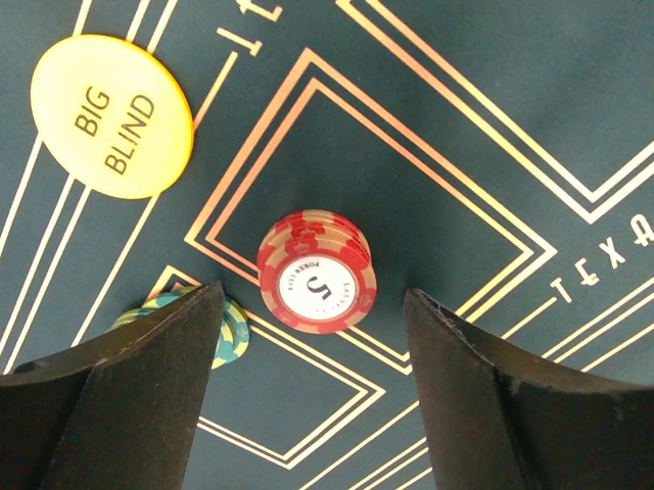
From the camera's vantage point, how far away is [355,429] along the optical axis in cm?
19.4

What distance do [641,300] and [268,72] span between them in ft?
0.509

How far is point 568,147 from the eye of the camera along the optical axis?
4.81 inches

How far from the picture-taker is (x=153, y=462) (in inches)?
3.72

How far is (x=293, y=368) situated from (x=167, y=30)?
13.4cm

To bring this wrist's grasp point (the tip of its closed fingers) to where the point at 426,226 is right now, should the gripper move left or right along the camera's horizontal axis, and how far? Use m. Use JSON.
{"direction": "right", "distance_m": 0.040}

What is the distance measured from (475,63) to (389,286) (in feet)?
0.259

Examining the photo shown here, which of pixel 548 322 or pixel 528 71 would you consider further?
pixel 548 322

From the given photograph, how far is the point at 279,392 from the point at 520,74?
0.155m

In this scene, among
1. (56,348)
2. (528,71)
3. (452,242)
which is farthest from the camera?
(56,348)

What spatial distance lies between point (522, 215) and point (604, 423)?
0.100 meters

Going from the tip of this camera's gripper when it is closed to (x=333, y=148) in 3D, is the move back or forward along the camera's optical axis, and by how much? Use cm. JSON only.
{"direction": "back", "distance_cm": 2.3}

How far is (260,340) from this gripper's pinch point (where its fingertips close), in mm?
36

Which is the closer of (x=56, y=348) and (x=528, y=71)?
(x=528, y=71)

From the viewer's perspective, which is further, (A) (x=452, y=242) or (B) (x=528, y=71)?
(A) (x=452, y=242)

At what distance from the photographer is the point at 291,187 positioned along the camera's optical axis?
0.134m

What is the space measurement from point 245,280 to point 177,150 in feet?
0.175

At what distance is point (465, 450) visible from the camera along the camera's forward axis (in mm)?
83

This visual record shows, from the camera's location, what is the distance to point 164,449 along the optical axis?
10.0cm

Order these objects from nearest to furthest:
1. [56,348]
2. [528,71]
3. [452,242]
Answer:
[528,71] → [452,242] → [56,348]

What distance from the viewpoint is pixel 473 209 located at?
13.4 centimetres

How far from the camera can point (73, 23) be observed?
11.2cm

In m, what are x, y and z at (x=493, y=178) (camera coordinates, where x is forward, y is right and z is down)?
(0.128, 0.054, -0.023)

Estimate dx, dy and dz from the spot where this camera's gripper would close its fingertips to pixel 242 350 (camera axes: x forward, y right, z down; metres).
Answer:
(0.018, -0.029, 0.025)

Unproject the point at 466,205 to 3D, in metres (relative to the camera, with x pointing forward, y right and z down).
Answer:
(0.133, 0.047, -0.015)

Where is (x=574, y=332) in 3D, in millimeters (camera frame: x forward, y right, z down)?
(157, 99, 33)

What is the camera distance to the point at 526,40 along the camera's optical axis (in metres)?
0.109
